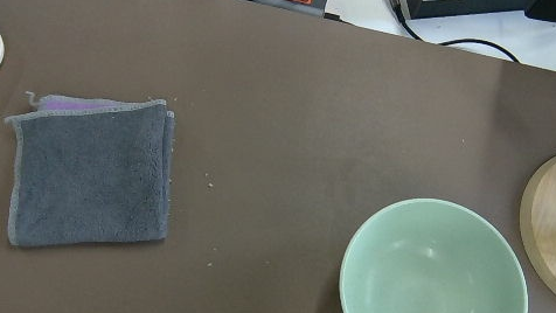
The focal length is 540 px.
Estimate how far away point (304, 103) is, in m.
0.490
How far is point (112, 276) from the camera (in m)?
0.428
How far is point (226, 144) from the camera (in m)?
0.472
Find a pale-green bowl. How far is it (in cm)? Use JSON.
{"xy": [433, 285], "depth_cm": 42.7}
